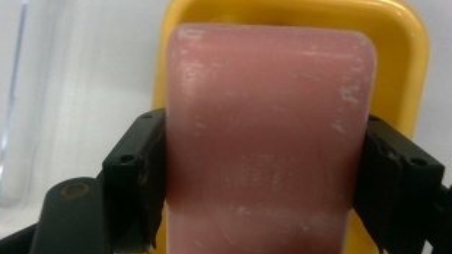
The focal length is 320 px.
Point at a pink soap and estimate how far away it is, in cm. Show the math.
Pixel: (269, 140)
Edge pixels: (167, 155), (358, 162)
Span in pixels = √((358 − 167)² + (162 − 155)²) = 191 px
Physical span ≈ 4.4 cm
Distance = focal length × physical span / span in pixels = 320 × 4.4 / 191 = 7.4 cm
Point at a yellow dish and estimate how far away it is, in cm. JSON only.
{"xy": [401, 37], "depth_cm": 10.6}
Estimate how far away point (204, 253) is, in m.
0.075
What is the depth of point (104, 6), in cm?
15.0
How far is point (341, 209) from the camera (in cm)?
7.4
